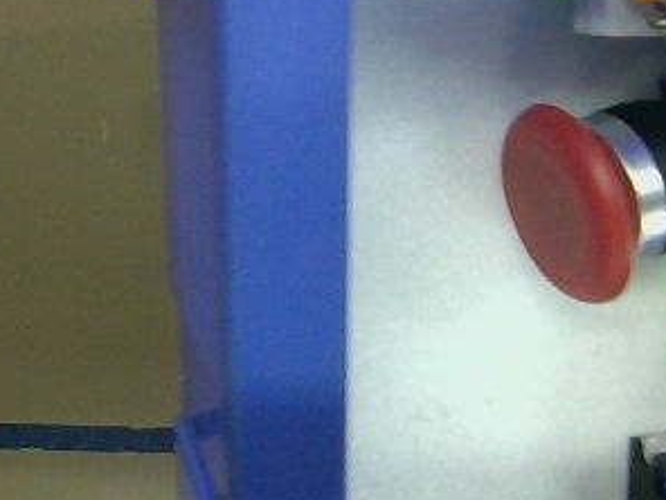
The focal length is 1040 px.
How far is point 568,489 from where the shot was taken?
0.771 feet

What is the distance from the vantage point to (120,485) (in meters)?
0.363

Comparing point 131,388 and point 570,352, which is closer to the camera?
point 570,352

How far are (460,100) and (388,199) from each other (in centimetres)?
2.4

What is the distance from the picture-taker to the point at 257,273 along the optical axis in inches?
3.23

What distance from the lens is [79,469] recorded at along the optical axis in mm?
360

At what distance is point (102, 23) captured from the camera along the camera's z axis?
0.309 m

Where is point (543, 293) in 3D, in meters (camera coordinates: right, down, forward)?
(0.042, 0.009, 0.220)

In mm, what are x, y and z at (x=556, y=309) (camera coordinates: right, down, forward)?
(45, 12, 221)

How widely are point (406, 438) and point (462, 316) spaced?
29 mm

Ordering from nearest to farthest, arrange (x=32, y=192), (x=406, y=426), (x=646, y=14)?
(x=646, y=14), (x=406, y=426), (x=32, y=192)

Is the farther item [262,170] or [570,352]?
[570,352]

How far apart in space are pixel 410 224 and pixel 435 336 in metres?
0.025

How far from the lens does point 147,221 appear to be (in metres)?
0.332

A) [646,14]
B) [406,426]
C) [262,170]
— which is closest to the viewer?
[262,170]

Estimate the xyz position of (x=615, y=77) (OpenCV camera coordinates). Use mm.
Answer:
(54, -33, 207)

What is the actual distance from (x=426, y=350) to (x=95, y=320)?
15.6 centimetres

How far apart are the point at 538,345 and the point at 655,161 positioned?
5.1 centimetres

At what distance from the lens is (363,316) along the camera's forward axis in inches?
8.43

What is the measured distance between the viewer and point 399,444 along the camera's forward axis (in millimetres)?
225

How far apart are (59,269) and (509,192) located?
0.176 meters

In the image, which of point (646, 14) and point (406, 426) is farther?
point (406, 426)

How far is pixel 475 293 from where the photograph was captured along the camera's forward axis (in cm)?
21.8
